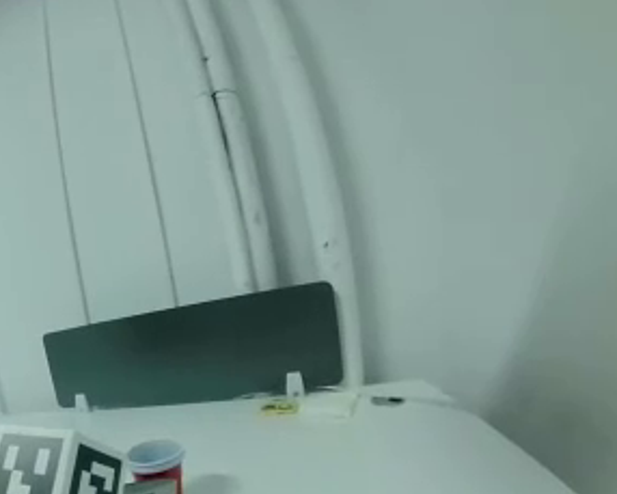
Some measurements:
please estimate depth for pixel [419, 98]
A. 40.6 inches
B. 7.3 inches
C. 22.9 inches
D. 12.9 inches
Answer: A.
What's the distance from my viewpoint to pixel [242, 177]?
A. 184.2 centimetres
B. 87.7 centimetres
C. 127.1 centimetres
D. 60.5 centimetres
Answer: B.
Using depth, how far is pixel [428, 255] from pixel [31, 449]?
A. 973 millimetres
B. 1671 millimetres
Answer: A.
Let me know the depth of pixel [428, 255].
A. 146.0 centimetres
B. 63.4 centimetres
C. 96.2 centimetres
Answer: C.
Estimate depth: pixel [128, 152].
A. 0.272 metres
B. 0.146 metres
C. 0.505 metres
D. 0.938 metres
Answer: D.
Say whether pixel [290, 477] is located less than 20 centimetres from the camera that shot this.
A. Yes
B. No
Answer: B.
